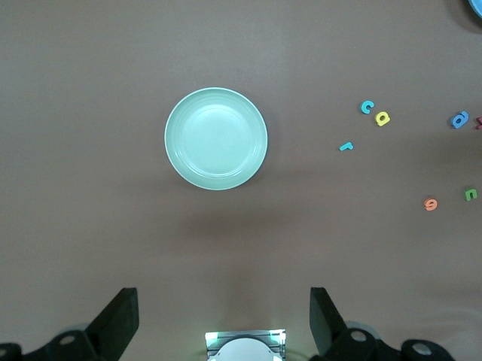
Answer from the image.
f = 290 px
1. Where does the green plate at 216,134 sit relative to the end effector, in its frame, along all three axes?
4.4 cm to the left, then 12.2 cm up, then 42.9 cm forward.
